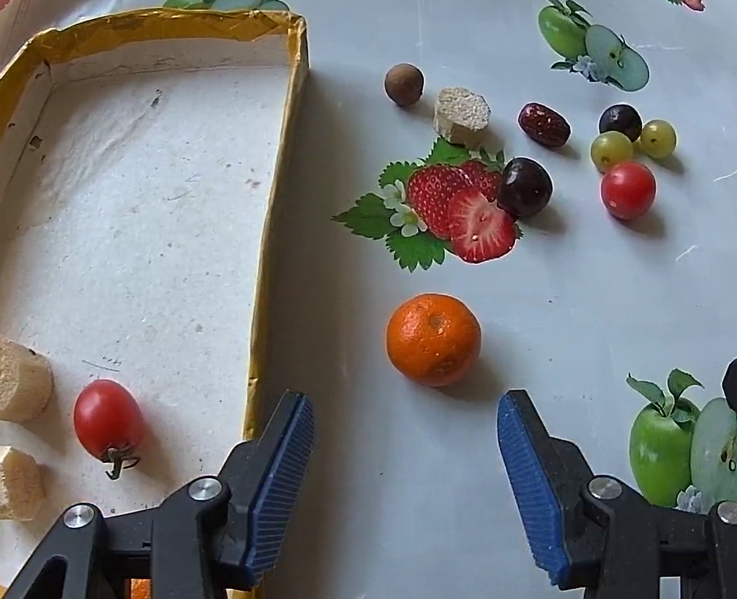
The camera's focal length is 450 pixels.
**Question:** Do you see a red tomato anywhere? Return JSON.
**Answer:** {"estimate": true}

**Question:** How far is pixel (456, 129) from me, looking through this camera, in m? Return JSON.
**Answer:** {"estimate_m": 0.212}

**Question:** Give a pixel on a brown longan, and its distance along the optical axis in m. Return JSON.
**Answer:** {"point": [404, 84], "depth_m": 0.214}

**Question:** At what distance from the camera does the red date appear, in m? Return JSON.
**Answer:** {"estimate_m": 0.214}

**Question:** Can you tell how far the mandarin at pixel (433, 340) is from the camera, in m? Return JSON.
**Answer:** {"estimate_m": 0.160}

